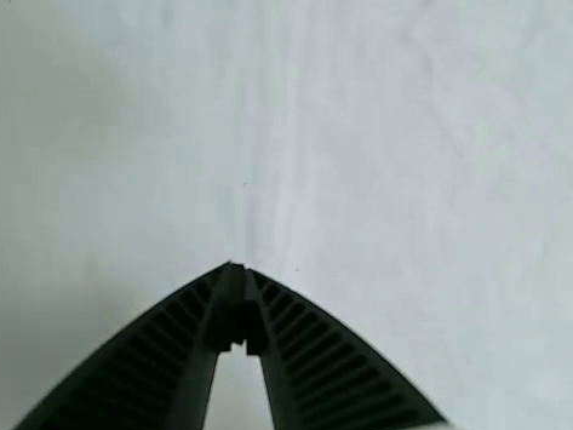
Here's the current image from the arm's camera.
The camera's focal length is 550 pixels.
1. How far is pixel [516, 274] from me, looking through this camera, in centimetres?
Looks like 18 centimetres.
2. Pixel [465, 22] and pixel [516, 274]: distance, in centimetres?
My estimate is 8 centimetres.
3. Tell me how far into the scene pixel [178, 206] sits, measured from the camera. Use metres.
Depth: 0.19 metres.
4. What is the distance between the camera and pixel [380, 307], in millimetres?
191 millimetres, roughly.
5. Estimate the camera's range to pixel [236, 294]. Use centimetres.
That's 12 centimetres.
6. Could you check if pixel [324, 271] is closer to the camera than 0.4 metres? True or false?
True
